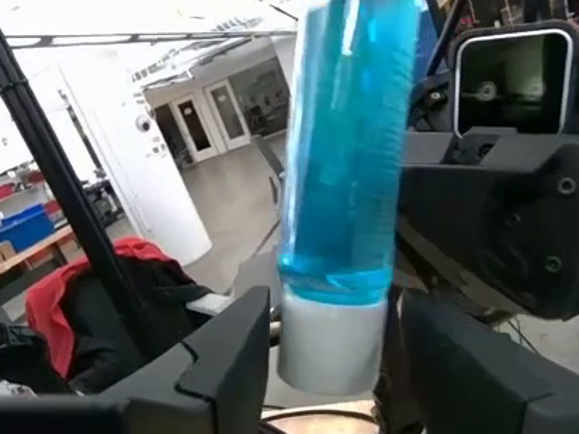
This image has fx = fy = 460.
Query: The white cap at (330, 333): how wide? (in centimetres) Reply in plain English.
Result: Measured across, the white cap at (330, 333) comes to 2.5 cm.
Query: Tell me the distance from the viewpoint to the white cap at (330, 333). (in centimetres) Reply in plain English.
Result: Looking through the camera, the white cap at (330, 333) is about 10.7 cm away.
